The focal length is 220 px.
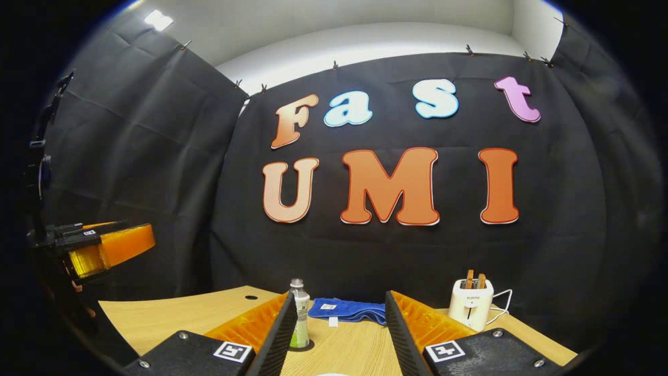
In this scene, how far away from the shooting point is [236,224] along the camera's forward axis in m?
0.99

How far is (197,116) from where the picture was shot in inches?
39.62

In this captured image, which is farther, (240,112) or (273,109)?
(240,112)

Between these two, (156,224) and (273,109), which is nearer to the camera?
(156,224)

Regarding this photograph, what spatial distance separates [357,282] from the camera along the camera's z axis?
0.73 metres

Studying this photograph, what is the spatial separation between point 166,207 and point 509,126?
1.51 metres

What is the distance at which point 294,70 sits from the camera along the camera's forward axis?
1.35 meters

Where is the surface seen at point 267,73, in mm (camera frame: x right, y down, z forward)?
(-554, -1089, 1499)

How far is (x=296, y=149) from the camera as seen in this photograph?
995 mm

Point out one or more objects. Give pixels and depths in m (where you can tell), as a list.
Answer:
- white toaster (471, 302): 0.387 m
- bottle (300, 323)
- blue cloth (346, 309): 0.652 m

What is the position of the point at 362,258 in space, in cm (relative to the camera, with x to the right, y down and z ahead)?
(10.2, 29.0, 73.9)

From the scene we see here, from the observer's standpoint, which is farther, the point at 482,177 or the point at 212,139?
the point at 212,139

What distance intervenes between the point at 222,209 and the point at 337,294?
2.495 feet

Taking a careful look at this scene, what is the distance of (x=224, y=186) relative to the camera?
1090 mm

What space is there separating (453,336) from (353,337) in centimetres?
56.0

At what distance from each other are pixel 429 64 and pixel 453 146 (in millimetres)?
597

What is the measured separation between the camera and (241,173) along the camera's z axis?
1.09m

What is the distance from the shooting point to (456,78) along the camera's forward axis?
775mm
